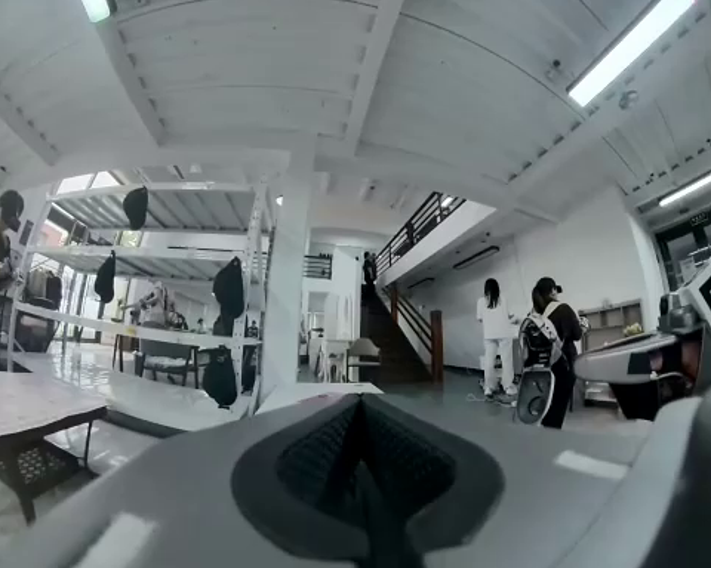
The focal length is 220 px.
From where the picture was taken, the point at (496, 343) is about 8.9 feet away.
In camera coordinates, the point at (510, 372) has a depth of 8.2 feet.
The point at (433, 160) appears at a camera distance of 7.0 feet.
The difference in camera distance, the point at (459, 269) minus the point at (408, 369), is 3.1 feet.
The estimated depth of the point at (482, 179) from the camera is 7.4 feet.
